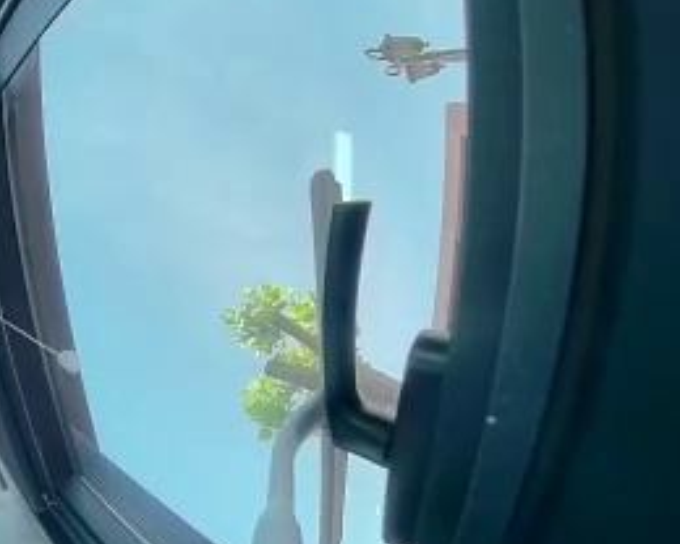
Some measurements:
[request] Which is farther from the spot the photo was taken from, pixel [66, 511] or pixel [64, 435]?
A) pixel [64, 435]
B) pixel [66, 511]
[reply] A) pixel [64, 435]
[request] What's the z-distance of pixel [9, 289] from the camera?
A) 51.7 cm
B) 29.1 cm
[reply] A) 51.7 cm
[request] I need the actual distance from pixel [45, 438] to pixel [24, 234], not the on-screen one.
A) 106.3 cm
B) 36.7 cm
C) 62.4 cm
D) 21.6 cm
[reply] B) 36.7 cm
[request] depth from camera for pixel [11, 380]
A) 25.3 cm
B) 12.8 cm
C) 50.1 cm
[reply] C) 50.1 cm
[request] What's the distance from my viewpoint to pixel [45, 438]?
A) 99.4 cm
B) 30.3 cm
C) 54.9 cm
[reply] C) 54.9 cm
